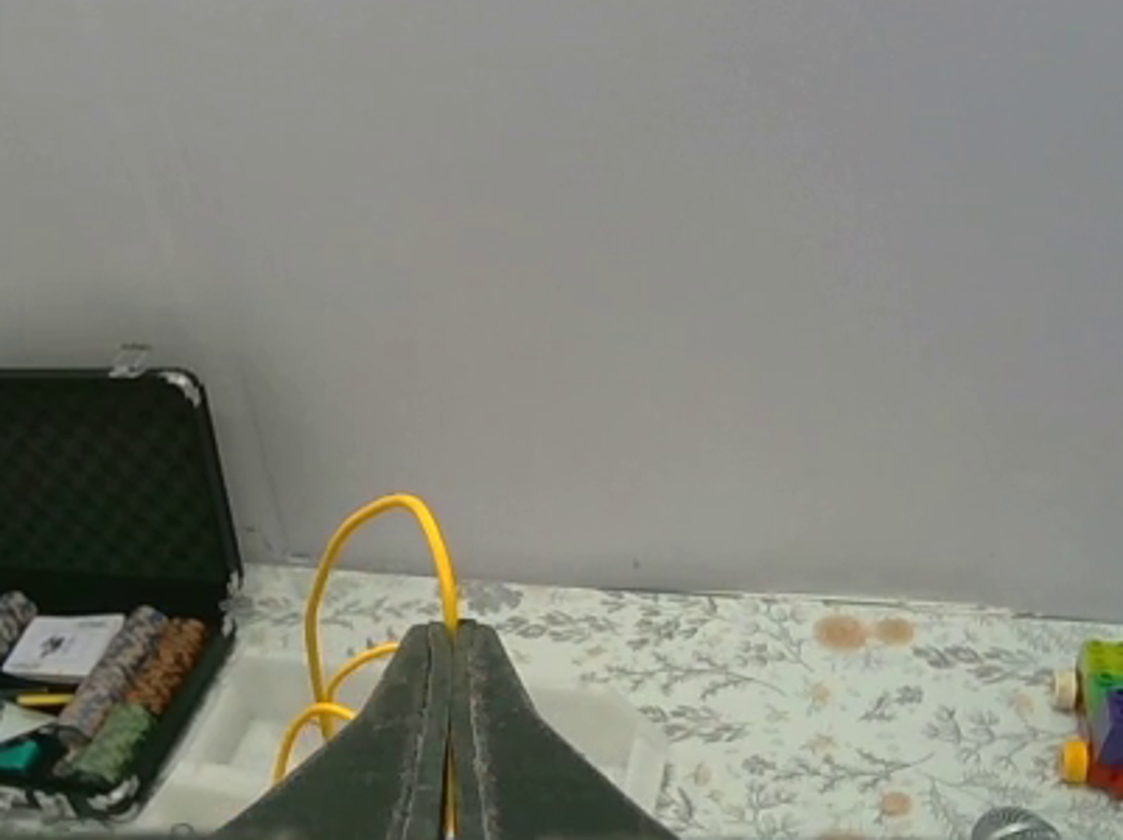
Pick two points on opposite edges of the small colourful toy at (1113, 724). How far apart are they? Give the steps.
True span ≈ 10.3 cm
Edge pixels: (1105, 643), (1121, 796)
Span in pixels = √((1121 − 1105)² + (796 − 643)²) = 154 px
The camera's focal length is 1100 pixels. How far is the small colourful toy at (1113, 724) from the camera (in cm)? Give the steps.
Distance = focal length × true span ÷ span in pixels = 1100 × 10.3 ÷ 154 = 73.6 cm
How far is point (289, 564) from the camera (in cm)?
104.7
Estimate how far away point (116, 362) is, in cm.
90.8
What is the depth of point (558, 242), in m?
0.779
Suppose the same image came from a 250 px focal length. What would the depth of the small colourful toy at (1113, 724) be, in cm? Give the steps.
Distance = focal length × true span ÷ span in pixels = 250 × 10.3 ÷ 154 = 16.7 cm
